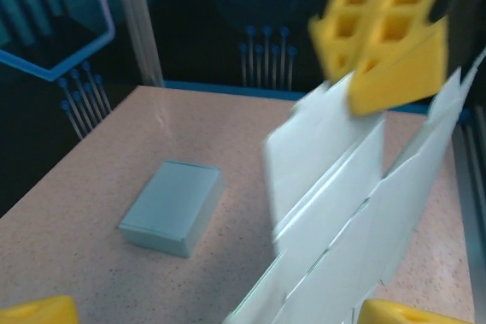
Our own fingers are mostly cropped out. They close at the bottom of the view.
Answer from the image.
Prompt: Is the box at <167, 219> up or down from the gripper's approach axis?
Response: down

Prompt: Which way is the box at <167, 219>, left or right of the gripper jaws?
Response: left

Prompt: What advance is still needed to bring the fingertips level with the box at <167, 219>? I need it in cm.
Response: approximately 33.8 centimeters

